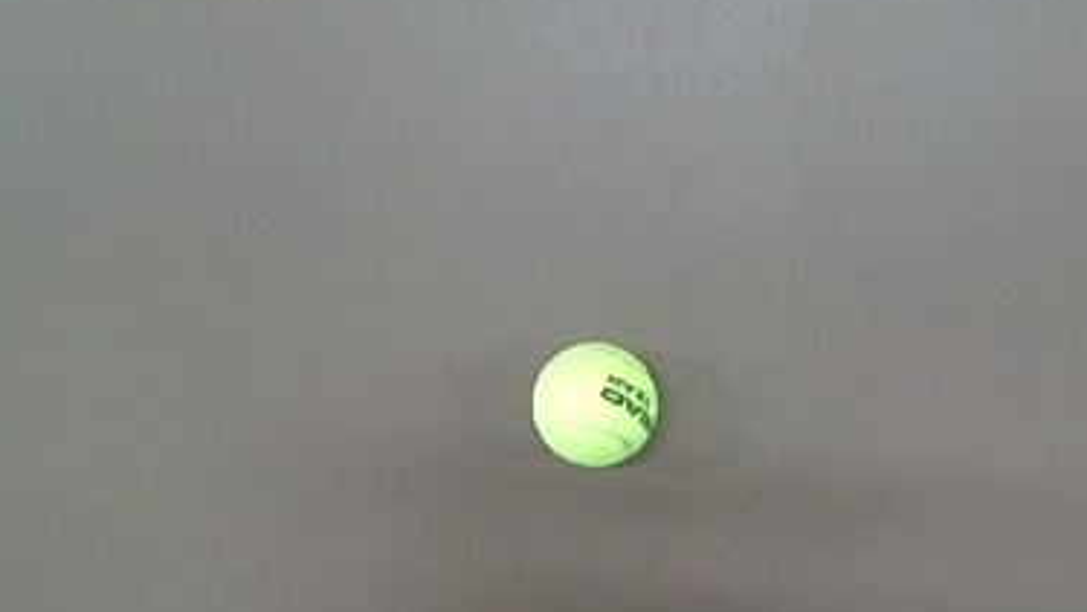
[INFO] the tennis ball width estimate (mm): 63
